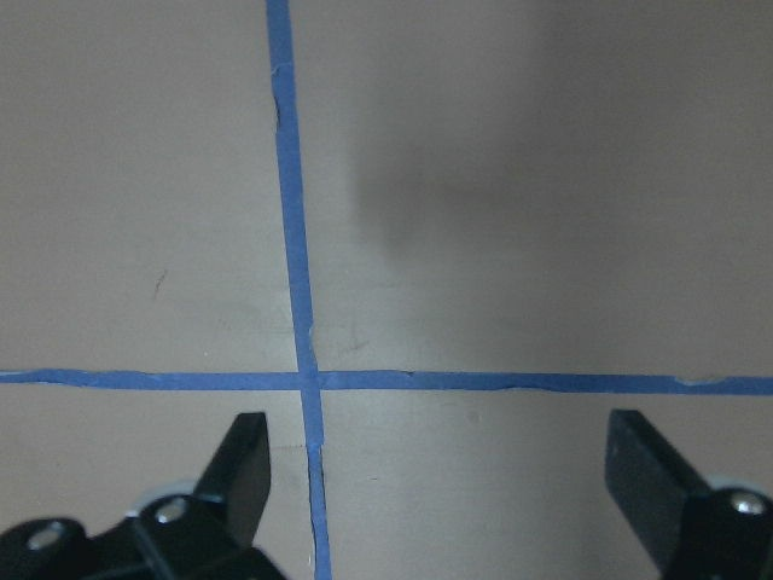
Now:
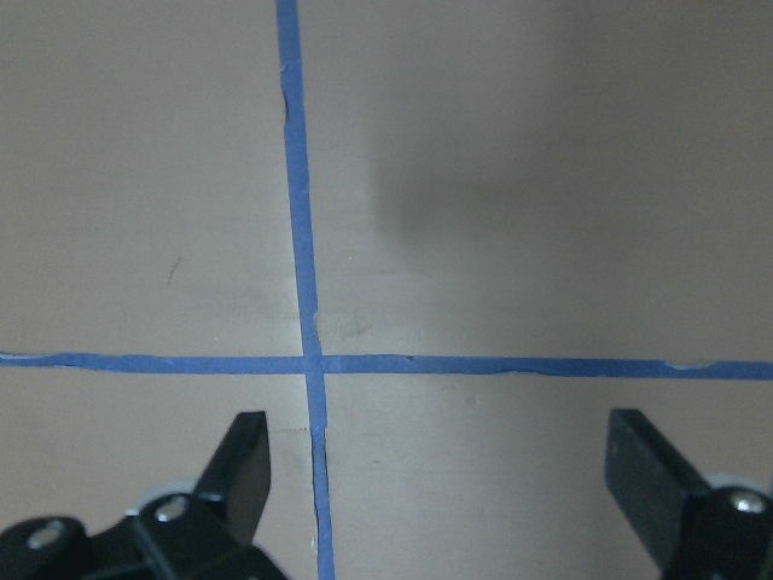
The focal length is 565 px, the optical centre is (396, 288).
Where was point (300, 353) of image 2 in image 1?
[294, 369]
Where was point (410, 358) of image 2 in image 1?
[409, 373]
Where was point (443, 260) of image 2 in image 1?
[445, 273]
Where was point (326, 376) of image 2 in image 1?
[323, 392]
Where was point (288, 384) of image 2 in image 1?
[282, 401]
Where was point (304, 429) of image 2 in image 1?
[300, 446]
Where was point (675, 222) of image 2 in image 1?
[688, 234]
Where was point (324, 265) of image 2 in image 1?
[319, 278]
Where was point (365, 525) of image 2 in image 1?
[363, 541]
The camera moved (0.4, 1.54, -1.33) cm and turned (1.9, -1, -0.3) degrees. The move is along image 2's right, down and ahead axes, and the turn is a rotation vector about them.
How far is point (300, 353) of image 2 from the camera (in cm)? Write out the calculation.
In image 1: (294, 369)
Lens distortion: small
Corrected for the turn = (294, 369) rotated by (-1.9, 1, 0.3) degrees = (303, 387)
Shift in y = 387 - 353 = 34 px
Pixels from centre = 387 - 288 = 99 px
Depth = (focal length * move down - pixels from centre * move ahead) / shift = (565 * 1.54 - 99 * (-1.33)) / 34 = (870.1 - (-131.67)) / 34 = 1001.77 / 34 = 29.5 cm
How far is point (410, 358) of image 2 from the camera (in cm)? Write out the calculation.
In image 1: (409, 373)
Lens distortion: small
Corrected for the turn = (409, 373) rotated by (-1.9, 1, 0.3) degrees = (418, 392)
Shift in y = 392 - 358 = 34 px
Pixels from centre = 392 - 288 = 104 px
Depth = (focal length * move down - pixels from centre * move ahead) / shift = (565 * 1.54 - 104 * (-1.33)) / 34 = (870.1 - (-138.32)) / 34 = 1008.42 / 34 = 29.7 cm
